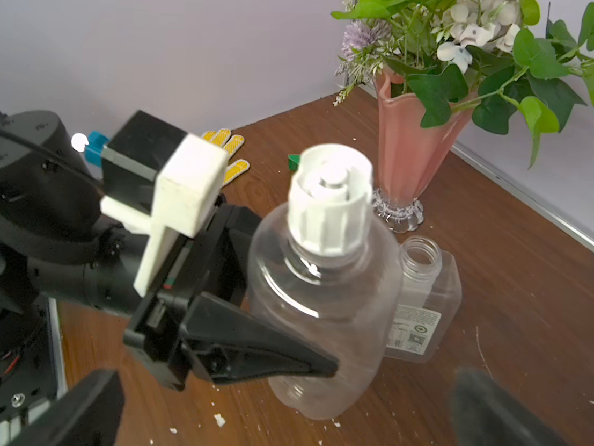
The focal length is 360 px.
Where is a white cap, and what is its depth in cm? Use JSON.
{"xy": [330, 190], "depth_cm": 12.8}
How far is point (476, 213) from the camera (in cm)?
60.4
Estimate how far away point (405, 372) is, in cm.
42.8
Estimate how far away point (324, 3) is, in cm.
77.7
